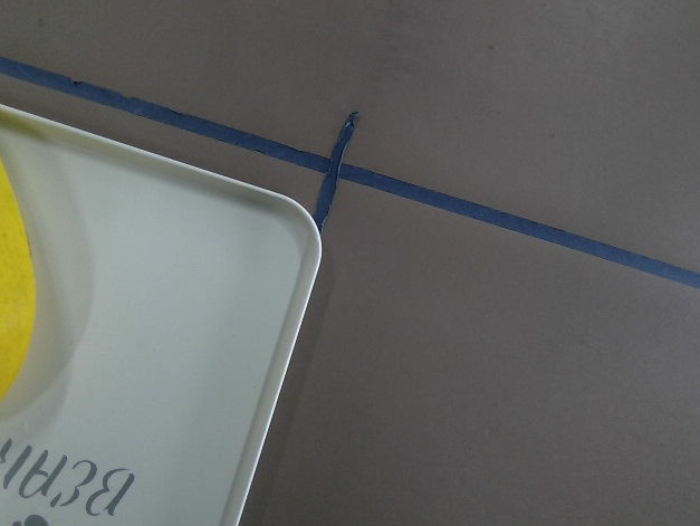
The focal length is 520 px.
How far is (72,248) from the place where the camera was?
0.308m

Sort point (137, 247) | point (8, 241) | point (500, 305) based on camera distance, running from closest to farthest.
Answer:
1. point (8, 241)
2. point (137, 247)
3. point (500, 305)

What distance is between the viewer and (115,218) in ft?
1.023

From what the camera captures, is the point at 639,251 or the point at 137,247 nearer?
the point at 137,247

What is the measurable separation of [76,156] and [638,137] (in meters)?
0.365

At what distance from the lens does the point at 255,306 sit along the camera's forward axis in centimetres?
31.7

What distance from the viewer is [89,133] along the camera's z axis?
1.025 ft

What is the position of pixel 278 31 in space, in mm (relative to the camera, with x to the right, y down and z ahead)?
(-46, -148, 333)

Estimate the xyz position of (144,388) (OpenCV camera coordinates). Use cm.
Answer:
(-12.2, 7.4, 30.7)

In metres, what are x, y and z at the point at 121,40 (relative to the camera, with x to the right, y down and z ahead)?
(-0.141, -0.137, 0.321)

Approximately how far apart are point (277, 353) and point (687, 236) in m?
0.288

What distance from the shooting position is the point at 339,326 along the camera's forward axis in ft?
1.066

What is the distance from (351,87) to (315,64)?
27 mm

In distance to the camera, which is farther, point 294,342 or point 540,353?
point 540,353

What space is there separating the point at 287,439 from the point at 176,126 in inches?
8.03

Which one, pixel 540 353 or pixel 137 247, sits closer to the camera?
pixel 137 247

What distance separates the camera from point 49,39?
31.6cm

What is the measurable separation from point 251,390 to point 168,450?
0.059 m

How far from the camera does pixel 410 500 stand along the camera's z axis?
323mm

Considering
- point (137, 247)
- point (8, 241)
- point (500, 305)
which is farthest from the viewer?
point (500, 305)

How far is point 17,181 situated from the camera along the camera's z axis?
30.7cm

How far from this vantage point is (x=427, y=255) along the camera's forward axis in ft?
1.097

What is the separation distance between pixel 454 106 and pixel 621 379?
212mm
